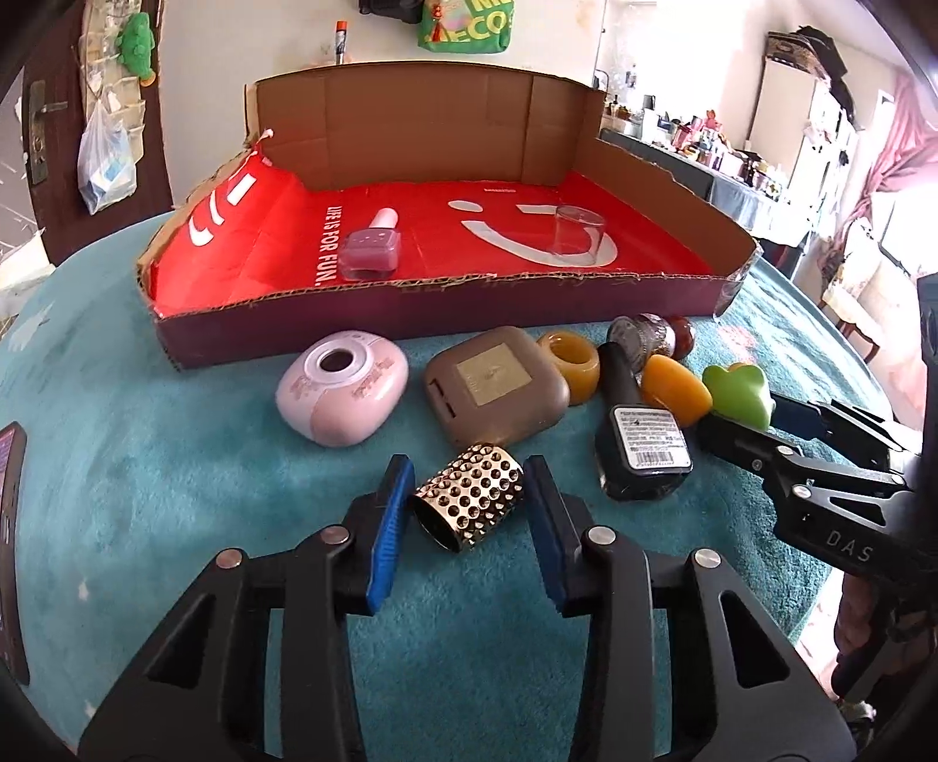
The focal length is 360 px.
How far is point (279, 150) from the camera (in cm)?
27.8
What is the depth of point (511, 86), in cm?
28.8
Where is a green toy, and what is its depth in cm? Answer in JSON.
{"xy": [740, 393], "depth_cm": 13.3}
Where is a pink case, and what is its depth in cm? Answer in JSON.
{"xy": [343, 387], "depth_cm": 12.1}
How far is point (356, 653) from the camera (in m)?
0.080
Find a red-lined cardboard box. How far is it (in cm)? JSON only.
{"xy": [496, 146], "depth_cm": 33.9}
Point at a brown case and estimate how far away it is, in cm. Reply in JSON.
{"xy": [496, 387], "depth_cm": 13.3}
